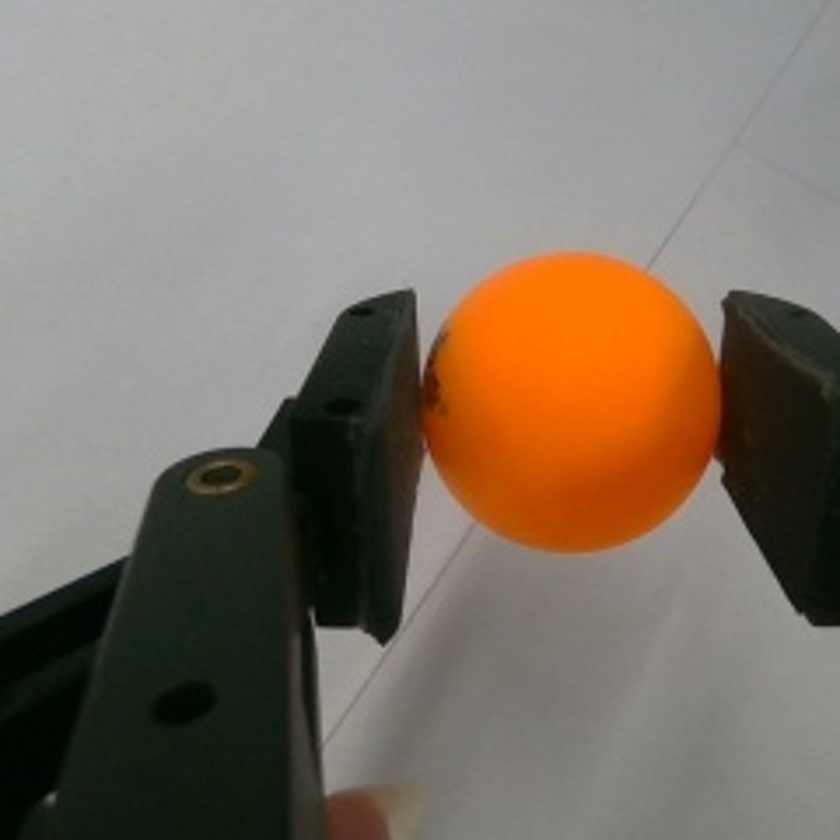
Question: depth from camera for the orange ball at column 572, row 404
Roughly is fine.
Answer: 10cm

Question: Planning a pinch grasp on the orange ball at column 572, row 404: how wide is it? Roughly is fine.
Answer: 4cm

